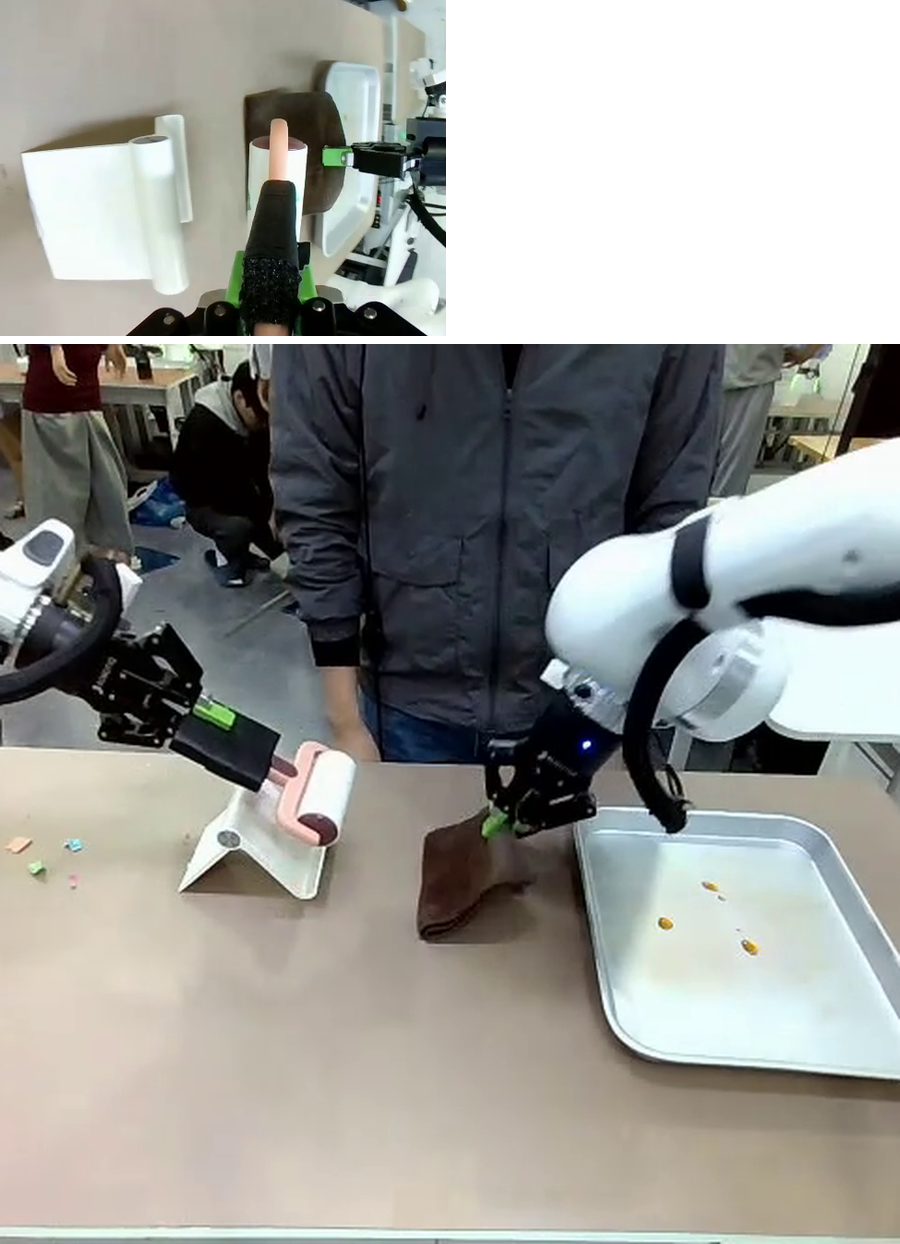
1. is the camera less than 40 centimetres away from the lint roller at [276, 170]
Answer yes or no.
yes
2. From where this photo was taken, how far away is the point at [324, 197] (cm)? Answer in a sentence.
From the viewpoint of this photo, the point at [324, 197] is 42.6 centimetres away.
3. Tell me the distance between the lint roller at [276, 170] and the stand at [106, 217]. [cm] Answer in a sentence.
The distance separating the lint roller at [276, 170] and the stand at [106, 217] is roughly 12.0 centimetres.
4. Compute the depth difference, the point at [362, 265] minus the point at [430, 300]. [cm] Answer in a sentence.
The additional distance from the camera to the point at [362, 265], beyond the point at [430, 300], is 160.2 centimetres.
